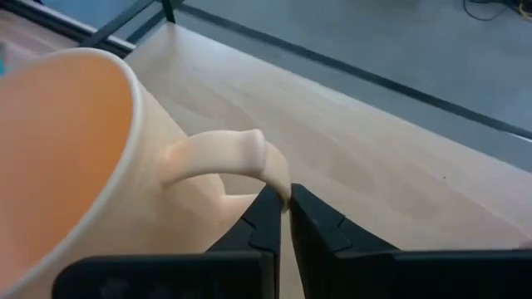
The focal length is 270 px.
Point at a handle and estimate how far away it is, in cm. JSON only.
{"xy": [214, 152], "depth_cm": 7.6}
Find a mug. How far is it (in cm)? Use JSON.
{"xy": [113, 191], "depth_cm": 6.4}
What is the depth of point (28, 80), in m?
0.103
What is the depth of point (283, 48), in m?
1.720
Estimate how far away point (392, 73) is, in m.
1.651
